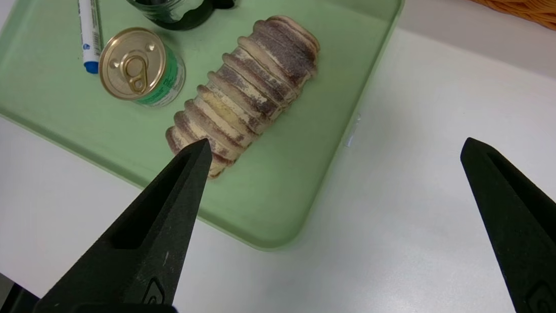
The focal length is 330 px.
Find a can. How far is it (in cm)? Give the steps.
Pixel: (141, 65)
Edge pixels: (133, 101), (152, 32)
Size in the image = √((152 - 133)² + (101 - 32)²) = 72 px
Actual size ≈ 6.4 cm
Depth = focal length × actual size / size in the image = 330 × 6.4 / 72 = 29.3 cm
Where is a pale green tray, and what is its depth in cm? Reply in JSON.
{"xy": [40, 90], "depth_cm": 34.1}
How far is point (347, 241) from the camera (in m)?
0.275
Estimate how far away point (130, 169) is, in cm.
31.4
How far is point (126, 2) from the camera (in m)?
0.336
